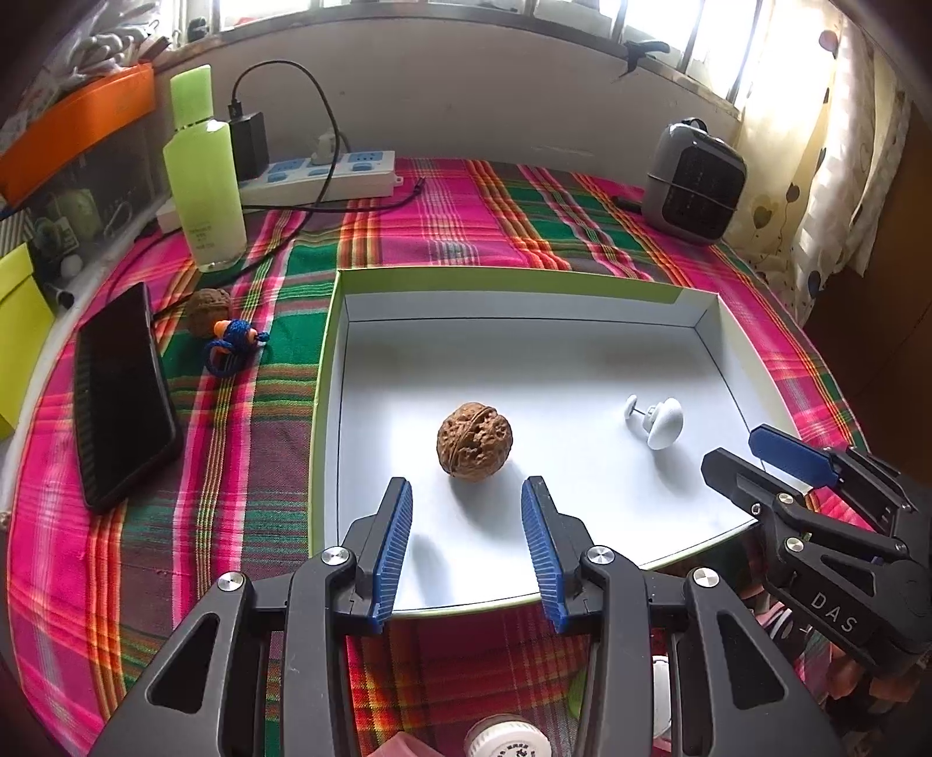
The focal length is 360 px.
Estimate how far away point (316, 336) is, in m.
0.18
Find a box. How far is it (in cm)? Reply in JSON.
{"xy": [551, 348], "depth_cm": 19.0}
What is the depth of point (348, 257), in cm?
21.8
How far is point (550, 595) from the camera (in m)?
0.07
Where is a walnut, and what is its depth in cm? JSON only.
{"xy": [473, 437], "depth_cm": 12.9}
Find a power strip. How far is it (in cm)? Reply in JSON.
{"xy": [360, 174], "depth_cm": 26.3}
